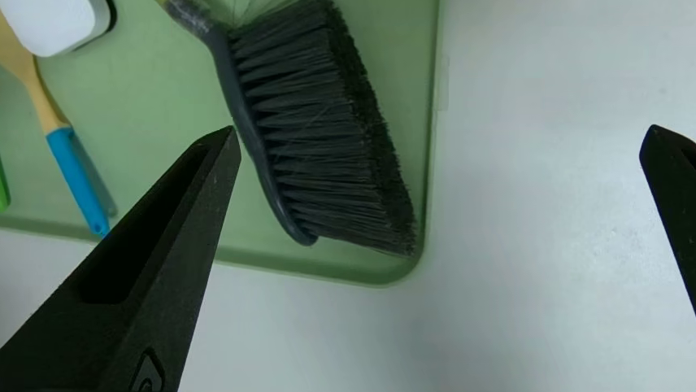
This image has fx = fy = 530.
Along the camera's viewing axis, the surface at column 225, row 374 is 40 cm out.
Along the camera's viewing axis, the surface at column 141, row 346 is 8 cm out.
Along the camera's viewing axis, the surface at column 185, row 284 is 10 cm out.
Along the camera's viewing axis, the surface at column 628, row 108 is 27 cm out.
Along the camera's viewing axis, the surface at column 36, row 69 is 38 cm out.
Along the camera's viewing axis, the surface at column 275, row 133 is 29 cm out.
